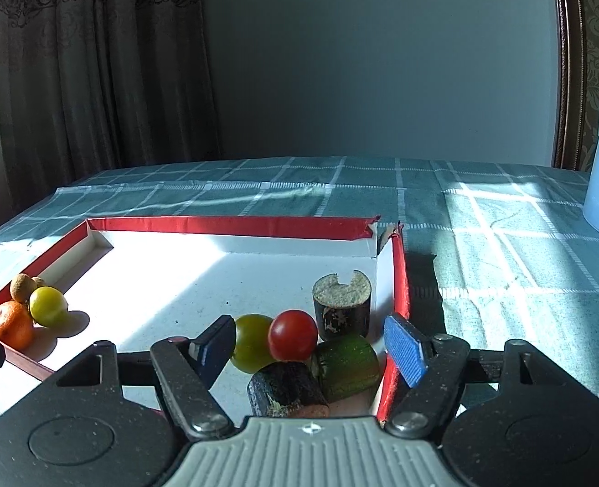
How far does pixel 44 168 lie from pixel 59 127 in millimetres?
137

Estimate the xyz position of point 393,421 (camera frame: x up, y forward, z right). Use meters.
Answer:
(-0.034, 0.057, 0.018)

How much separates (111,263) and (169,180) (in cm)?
23.3

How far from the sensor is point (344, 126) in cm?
108.8

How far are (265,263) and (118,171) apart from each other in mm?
570

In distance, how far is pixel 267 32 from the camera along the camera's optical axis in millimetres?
1046

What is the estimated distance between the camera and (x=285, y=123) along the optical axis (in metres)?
1.184

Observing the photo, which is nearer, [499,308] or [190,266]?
[499,308]

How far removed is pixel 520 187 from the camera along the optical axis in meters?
0.413

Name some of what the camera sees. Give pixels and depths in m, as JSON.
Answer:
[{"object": "green chunk", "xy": [348, 365], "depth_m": 0.157}, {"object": "red cherry tomato", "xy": [292, 334], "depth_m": 0.159}, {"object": "green tomato", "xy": [250, 342], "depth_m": 0.174}]

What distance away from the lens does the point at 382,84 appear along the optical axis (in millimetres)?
964

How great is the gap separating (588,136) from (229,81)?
1233 millimetres

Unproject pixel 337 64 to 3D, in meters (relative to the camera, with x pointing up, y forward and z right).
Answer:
(0.581, 0.999, 0.119)

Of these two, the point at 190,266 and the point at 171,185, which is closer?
the point at 190,266

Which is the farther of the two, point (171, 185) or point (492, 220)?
point (171, 185)

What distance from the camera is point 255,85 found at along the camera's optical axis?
45.85 inches

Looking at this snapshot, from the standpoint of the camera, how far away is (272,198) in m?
0.426

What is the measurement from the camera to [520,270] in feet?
0.802
